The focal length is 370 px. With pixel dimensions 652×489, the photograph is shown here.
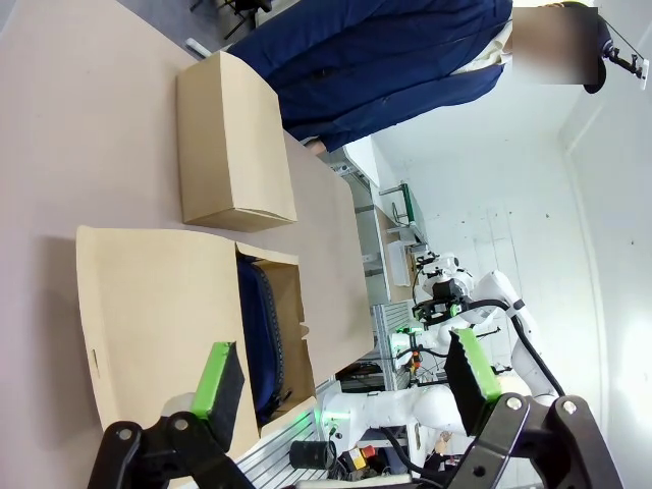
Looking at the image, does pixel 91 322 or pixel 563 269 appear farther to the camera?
pixel 563 269

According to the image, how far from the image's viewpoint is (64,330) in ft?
0.923

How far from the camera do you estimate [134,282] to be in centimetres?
30.1

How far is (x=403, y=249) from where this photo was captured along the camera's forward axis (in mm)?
2656

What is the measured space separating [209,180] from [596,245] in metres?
3.438

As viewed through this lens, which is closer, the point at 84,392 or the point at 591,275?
the point at 84,392

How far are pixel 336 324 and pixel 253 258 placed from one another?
485mm

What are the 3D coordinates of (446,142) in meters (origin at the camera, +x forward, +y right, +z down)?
(3.248, 1.134, -1.012)

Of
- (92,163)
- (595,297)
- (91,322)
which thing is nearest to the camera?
(91,322)

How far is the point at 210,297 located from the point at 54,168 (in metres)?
0.217

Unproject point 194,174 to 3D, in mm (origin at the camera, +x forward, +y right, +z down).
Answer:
(461, -174, -99)

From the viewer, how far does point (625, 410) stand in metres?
2.148

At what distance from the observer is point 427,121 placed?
9.732 ft

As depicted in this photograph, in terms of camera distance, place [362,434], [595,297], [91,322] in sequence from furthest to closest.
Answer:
[595,297], [362,434], [91,322]

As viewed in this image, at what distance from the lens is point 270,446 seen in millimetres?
787

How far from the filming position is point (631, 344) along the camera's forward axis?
85.44 inches

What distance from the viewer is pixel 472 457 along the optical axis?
0.071m

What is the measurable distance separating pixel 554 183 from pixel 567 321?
1311mm

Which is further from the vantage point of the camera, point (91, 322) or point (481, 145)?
point (481, 145)

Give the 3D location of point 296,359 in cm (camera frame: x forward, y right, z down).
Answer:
(59.2, -4.8, 18.0)

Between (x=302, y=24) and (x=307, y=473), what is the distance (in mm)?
1103

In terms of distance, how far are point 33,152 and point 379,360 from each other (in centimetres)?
219.7

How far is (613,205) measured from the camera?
2.389 meters
